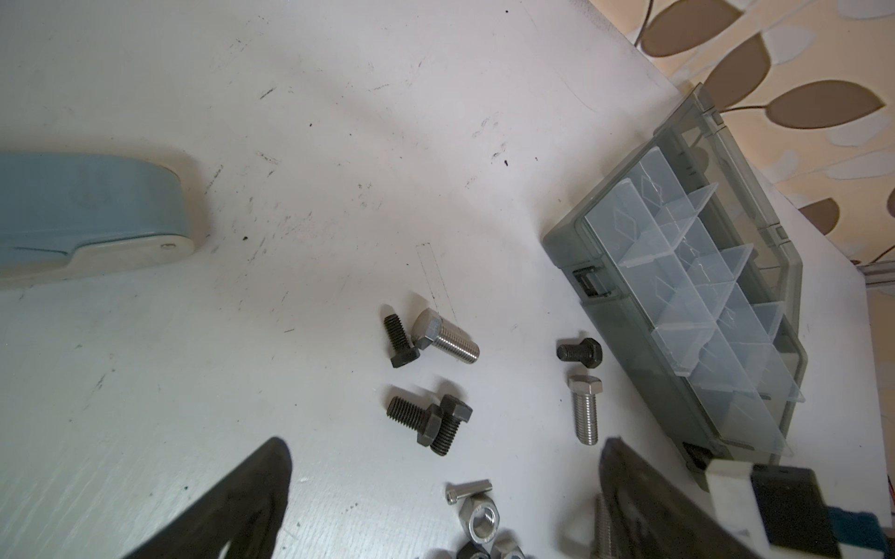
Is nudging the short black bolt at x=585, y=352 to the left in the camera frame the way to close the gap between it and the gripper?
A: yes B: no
A
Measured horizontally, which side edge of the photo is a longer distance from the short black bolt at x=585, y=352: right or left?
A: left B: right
A
